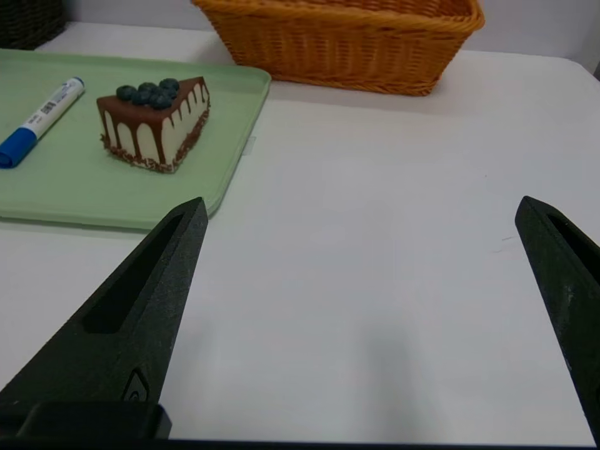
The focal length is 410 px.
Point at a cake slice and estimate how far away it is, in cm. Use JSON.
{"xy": [154, 124], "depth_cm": 28.9}
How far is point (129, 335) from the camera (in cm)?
7.1
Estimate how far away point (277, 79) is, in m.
0.46
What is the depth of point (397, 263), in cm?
26.0
